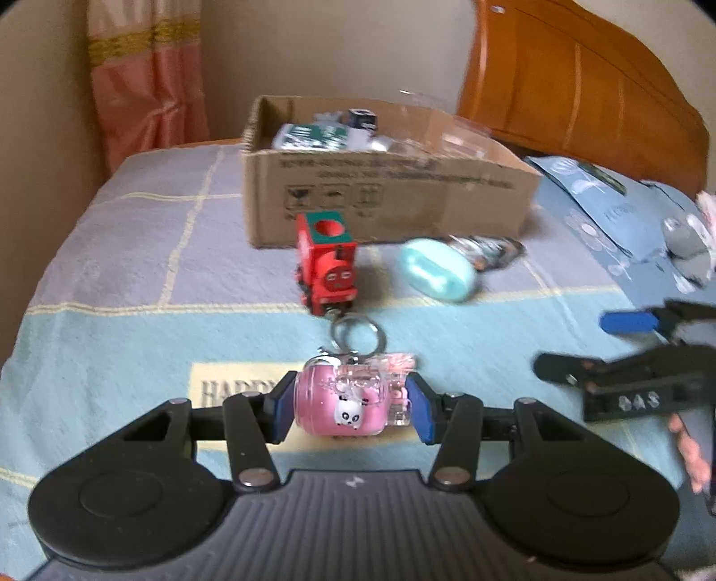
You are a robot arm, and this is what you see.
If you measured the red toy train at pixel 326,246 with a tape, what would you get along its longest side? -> 6.0 cm
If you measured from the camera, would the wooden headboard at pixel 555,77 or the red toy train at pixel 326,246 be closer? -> the red toy train
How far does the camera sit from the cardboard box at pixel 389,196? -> 23.6 cm
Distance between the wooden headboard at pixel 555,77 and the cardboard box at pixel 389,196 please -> 91.1 cm
